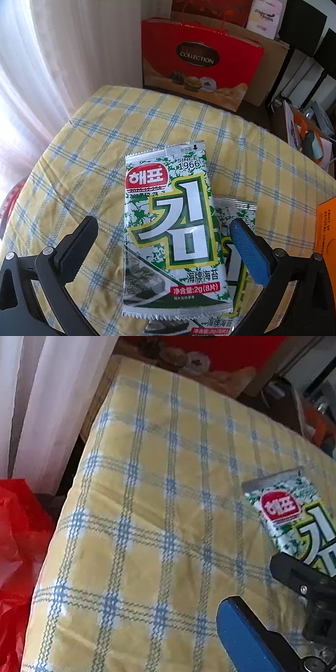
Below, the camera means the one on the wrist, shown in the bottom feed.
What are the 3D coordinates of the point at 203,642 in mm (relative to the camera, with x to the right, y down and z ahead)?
(25, 82, 176)

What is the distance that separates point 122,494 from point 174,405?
0.111m

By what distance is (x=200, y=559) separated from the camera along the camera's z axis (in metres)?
0.201

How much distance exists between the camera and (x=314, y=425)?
2.432 ft

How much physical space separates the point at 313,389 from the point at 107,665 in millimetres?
1110

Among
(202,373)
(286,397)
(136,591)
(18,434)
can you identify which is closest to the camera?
(136,591)

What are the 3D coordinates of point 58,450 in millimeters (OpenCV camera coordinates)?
(-111, -56, 303)

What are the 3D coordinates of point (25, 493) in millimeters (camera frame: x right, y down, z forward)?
(-137, -11, 280)

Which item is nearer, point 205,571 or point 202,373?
point 205,571

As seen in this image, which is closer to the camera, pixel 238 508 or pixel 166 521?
pixel 166 521

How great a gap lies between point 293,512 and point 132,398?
16.1 centimetres

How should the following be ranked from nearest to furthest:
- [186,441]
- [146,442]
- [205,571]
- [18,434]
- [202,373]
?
[205,571] → [146,442] → [186,441] → [18,434] → [202,373]

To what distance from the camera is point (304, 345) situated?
0.916 metres

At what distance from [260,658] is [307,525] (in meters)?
0.186

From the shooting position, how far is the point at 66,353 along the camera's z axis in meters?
0.207

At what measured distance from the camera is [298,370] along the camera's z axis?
1.002 m

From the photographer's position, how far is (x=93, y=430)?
228mm

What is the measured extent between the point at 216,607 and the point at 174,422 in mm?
150

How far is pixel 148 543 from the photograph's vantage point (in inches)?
7.46

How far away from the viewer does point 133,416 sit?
23.8 cm

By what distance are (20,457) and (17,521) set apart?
0.104 metres

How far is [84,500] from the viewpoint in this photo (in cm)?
18.7

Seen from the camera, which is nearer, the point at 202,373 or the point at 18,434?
the point at 18,434
